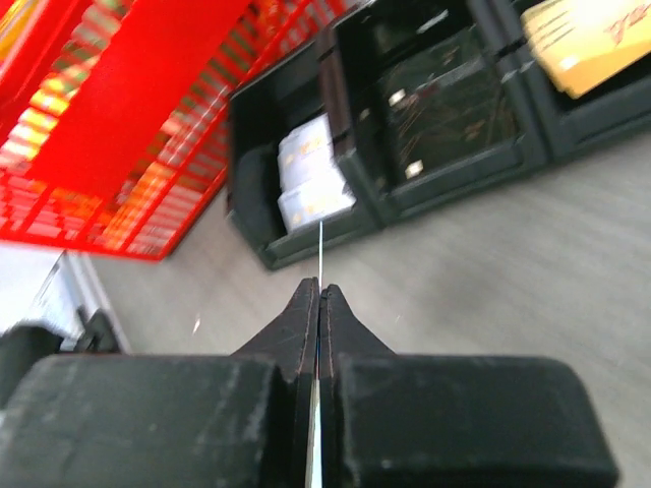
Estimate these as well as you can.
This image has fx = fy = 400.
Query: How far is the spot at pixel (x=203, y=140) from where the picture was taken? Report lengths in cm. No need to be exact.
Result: approx. 42 cm
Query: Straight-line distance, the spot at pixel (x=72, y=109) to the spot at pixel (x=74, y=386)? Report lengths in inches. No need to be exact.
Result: approx. 15 in
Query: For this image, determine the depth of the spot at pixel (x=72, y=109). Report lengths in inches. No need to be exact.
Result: approx. 13 in
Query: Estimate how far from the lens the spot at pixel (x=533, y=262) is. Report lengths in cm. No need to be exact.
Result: approx. 26 cm
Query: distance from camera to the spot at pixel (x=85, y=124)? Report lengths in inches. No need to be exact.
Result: approx. 14 in
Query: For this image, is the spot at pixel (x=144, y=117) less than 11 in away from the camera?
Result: no
